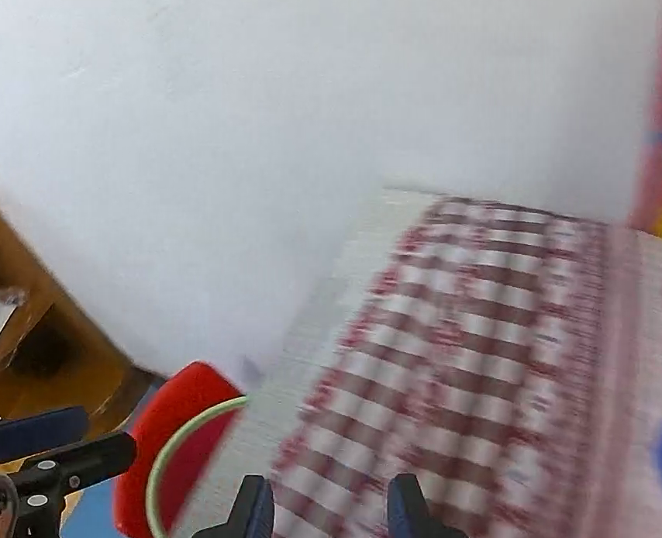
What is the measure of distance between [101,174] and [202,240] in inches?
6.26

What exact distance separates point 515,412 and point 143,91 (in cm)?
39.9

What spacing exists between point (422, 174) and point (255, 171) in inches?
6.20

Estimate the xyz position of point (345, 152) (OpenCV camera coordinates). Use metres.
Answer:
(0.011, -0.090, 0.361)

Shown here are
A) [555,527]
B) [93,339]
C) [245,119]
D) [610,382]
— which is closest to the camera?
[555,527]

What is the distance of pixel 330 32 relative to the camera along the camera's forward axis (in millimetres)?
286

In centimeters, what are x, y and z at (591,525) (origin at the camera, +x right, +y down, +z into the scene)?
(12.0, 11.0, 17.0)

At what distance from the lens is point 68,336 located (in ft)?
3.954

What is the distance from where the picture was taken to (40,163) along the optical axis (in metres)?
0.585

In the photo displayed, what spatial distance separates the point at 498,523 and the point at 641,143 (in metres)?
0.226

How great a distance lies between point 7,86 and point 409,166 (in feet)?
1.660

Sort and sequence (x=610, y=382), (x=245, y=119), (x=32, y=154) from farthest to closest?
(x=32, y=154)
(x=245, y=119)
(x=610, y=382)

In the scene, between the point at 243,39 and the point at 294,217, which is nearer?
the point at 243,39

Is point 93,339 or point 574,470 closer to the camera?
point 574,470

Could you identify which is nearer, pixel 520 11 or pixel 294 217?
pixel 520 11

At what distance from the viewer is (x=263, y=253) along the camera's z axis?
1.711ft

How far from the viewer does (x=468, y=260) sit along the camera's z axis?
28.9 cm

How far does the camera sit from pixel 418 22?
0.832 ft

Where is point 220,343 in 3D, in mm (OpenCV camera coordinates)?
(-187, 121, 787)

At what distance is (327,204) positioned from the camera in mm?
415

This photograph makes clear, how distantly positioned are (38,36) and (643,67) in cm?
51.3

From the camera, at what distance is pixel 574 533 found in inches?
6.69

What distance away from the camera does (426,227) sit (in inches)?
12.63
